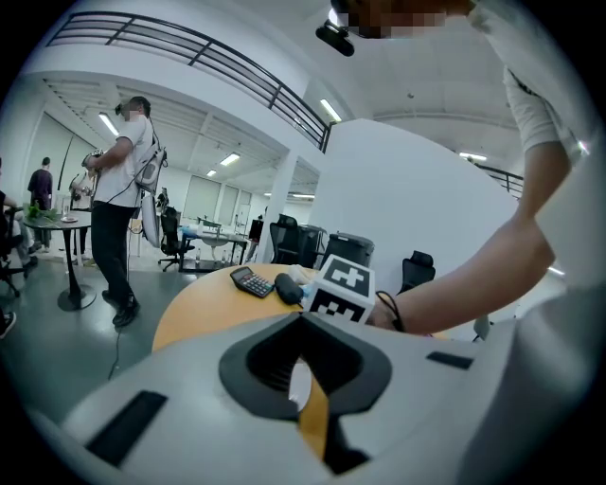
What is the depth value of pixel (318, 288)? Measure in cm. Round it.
14 centimetres
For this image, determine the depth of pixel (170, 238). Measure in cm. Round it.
184 centimetres
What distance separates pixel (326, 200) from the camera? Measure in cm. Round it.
288 centimetres
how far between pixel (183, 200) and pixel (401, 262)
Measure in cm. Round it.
628 centimetres
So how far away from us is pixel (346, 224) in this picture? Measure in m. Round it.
2.50 metres
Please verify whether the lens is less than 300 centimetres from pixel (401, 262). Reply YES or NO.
YES
